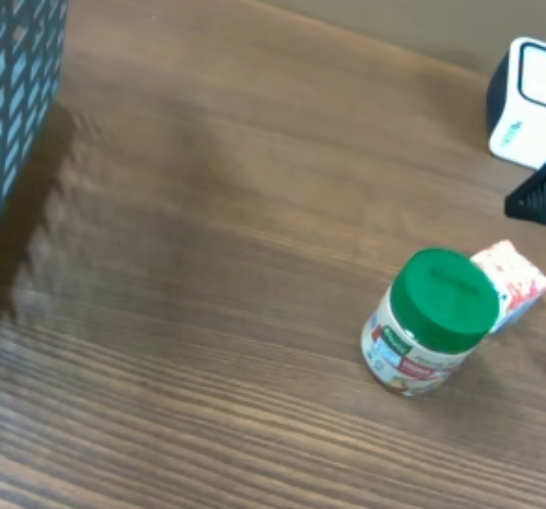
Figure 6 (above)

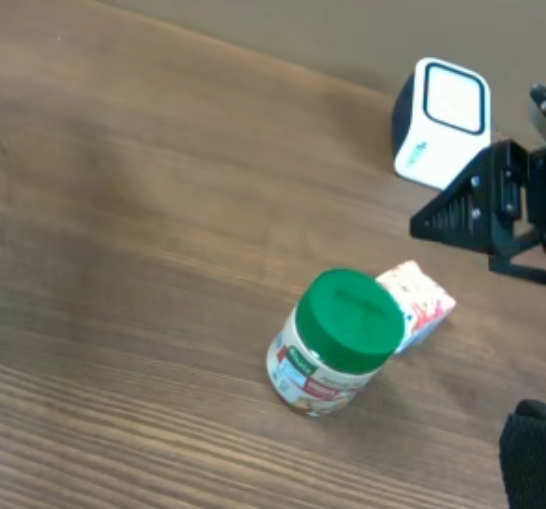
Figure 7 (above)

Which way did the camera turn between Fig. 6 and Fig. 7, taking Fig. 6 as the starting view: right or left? right
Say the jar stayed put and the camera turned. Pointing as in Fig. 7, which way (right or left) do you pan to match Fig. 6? left
